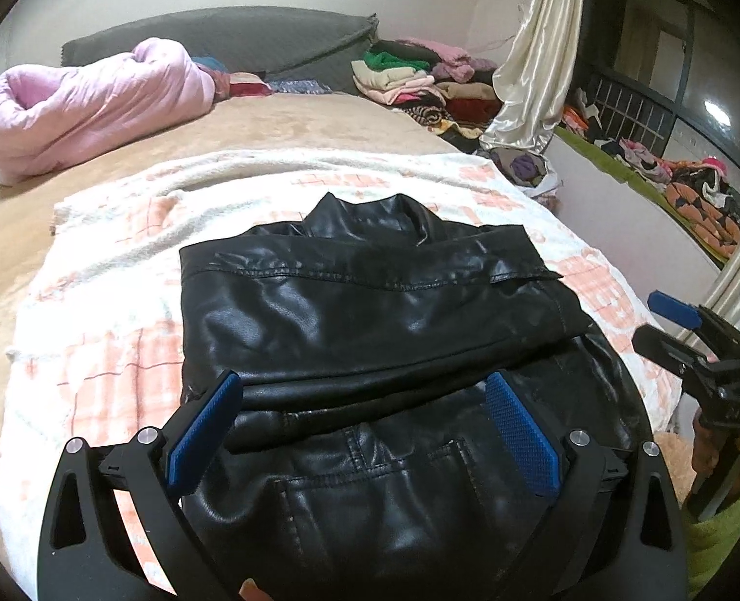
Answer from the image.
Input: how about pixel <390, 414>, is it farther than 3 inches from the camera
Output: Yes.
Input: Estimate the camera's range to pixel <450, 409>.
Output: 8.5 inches.
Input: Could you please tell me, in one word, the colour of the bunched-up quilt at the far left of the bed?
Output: Pink
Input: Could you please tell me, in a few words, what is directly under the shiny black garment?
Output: A white and orange patterned blanket
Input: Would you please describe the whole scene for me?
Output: This is a bedroom where a black leather-like garment lies folded on a patterned blanket spread over a bed. Behind it are a bunched-up pink quilt, a grey headboard and stacks of folded clothes, with a pale curtain and more cloth items by a window on the right. Black gripper jaws with blue pads reach in from the bottom, and part of another gripper shows at the right edge.
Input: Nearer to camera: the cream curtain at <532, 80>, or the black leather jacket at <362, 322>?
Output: The black leather jacket.
